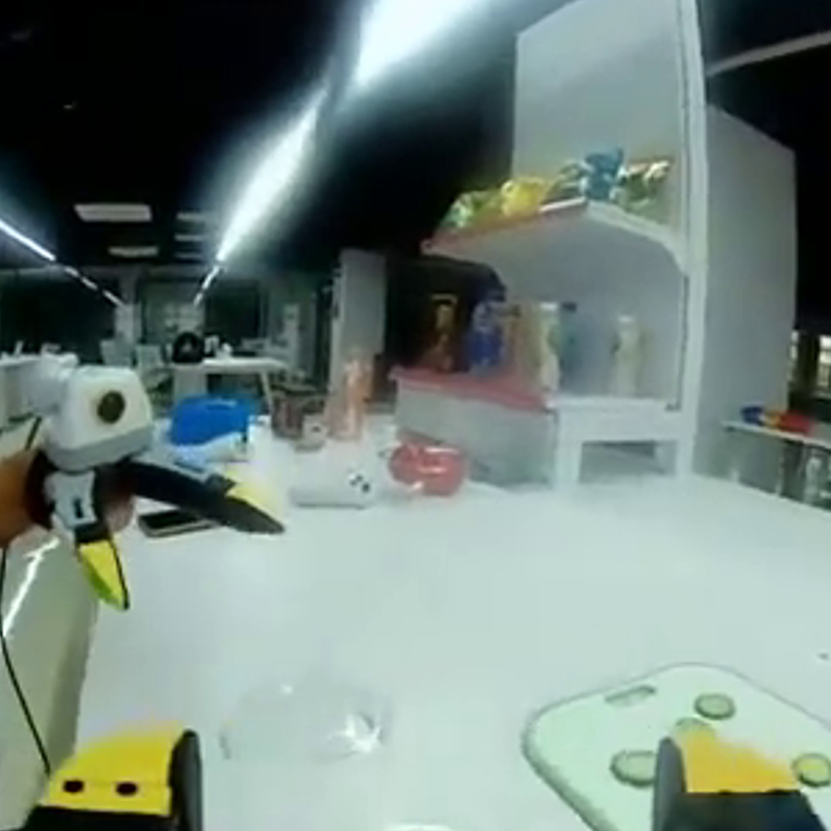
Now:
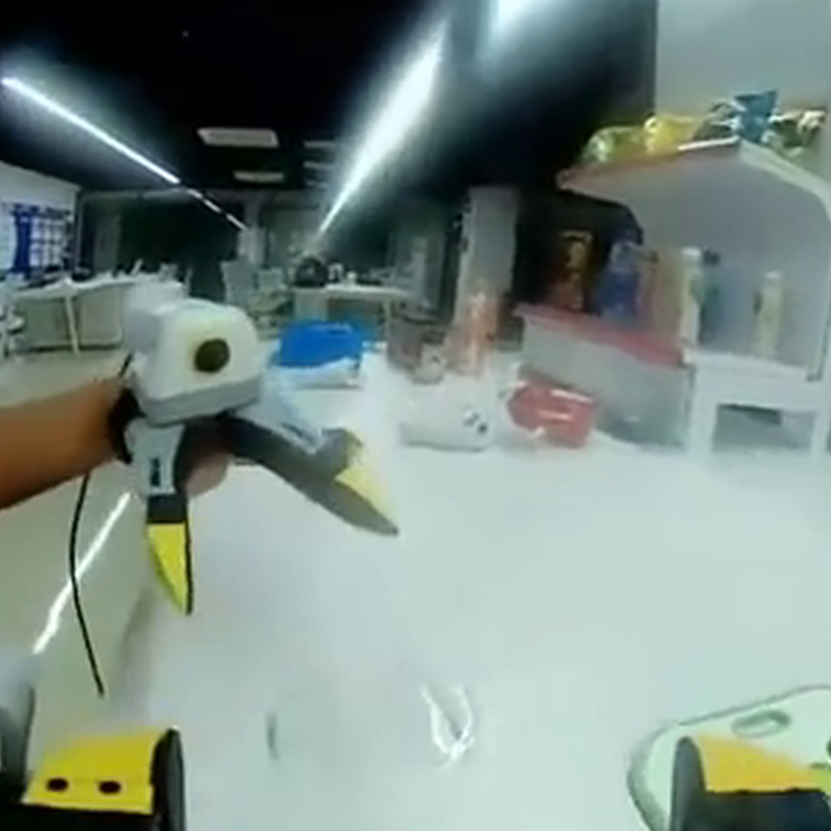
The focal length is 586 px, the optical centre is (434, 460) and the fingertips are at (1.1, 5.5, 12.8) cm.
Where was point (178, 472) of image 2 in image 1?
[96, 508]
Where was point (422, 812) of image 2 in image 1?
[355, 786]
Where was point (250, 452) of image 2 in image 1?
[151, 492]
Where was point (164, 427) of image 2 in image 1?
[78, 474]
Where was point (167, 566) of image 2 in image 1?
[103, 574]
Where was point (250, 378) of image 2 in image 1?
[143, 427]
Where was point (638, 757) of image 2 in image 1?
[528, 728]
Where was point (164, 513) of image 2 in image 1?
[92, 535]
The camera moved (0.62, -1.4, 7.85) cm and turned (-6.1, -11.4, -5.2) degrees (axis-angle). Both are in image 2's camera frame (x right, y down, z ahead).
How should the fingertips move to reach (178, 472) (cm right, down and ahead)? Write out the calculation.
In image 1: (96, 508)
Lens distortion: too large to triangulate
Depth by eye ≈ 29.9 cm
Right of the camera ≈ -14.0 cm
Down from the camera ≈ 0.6 cm
Offset = (right, down, depth) - fingertips = (-14.0, 0.6, 29.9) - (1.1, 5.5, 12.8) = (-15.1, -4.9, 17.1) cm
Between the fingers? no
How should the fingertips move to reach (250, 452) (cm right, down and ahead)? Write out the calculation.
In image 1: (151, 492)
Lens distortion: too large to triangulate
Depth by eye ≈ 35.1 cm
Right of the camera ≈ -11.4 cm
Down from the camera ≈ -0.5 cm
Offset = (right, down, depth) - fingertips = (-11.4, -0.5, 35.1) - (1.1, 5.5, 12.8) = (-12.5, -6.0, 22.3) cm
Between the fingers? no
